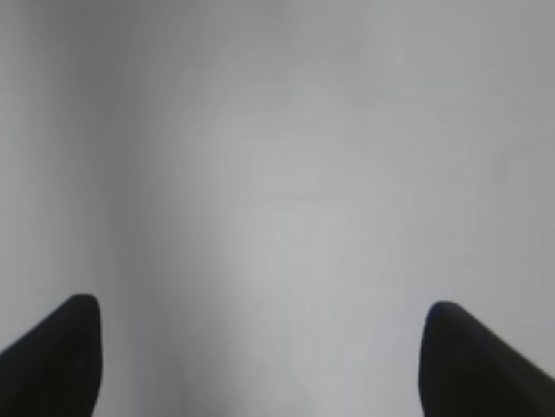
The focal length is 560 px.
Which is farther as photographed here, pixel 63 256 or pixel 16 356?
pixel 63 256

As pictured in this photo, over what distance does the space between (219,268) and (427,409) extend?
196mm

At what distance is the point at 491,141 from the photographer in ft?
0.912

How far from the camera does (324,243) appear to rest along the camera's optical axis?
0.297 metres

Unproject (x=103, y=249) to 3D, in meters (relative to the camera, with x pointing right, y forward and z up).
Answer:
(-0.095, 0.306, -0.022)

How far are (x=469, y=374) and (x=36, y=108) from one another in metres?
0.259

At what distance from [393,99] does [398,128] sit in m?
0.015

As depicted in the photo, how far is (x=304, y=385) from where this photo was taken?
0.318m

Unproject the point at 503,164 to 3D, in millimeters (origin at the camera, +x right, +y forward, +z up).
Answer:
(110, 280, 22)

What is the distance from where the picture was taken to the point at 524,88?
10.65 inches

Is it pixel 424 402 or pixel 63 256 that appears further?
pixel 63 256

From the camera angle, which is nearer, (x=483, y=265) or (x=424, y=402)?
(x=424, y=402)

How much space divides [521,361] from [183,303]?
0.770 ft

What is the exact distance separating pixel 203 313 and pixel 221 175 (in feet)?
0.255

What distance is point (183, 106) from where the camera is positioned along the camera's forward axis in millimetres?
285

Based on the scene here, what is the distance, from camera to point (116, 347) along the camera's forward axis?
32.0 cm

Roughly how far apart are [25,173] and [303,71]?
0.511 ft

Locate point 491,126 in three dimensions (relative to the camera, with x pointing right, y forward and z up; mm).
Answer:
(103, 276, 40)

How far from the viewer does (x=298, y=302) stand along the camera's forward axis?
0.306 m

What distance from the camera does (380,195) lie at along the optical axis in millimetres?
289

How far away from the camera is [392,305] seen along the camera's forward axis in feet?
0.994
